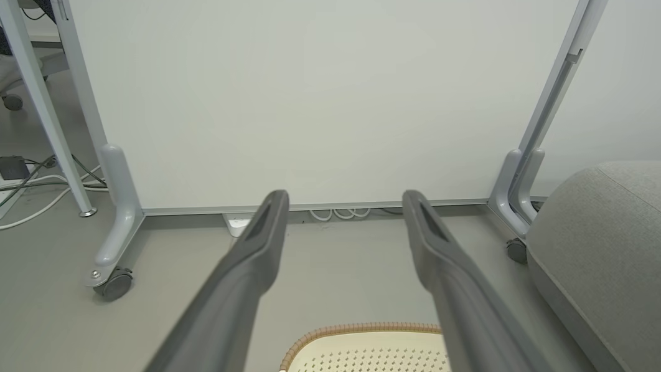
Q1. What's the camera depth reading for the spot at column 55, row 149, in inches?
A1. 28.6 inches

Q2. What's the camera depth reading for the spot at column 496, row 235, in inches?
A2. 33.0 inches

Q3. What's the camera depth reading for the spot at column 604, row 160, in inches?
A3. 32.7 inches

